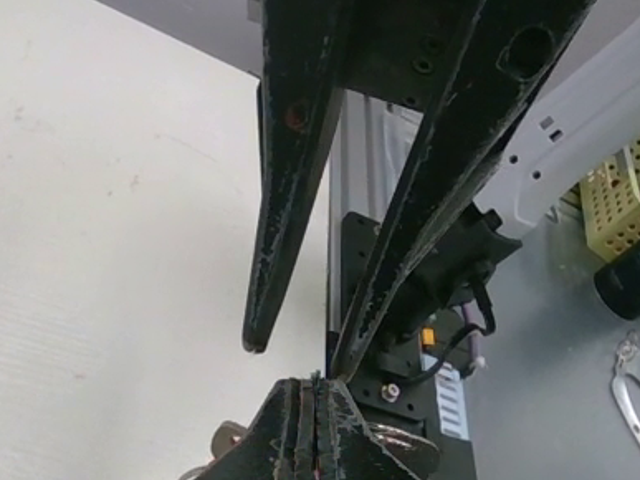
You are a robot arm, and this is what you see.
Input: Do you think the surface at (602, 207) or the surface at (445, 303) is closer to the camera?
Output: surface at (445, 303)
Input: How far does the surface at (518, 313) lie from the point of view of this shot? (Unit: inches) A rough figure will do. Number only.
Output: 28
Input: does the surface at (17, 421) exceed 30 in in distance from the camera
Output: no
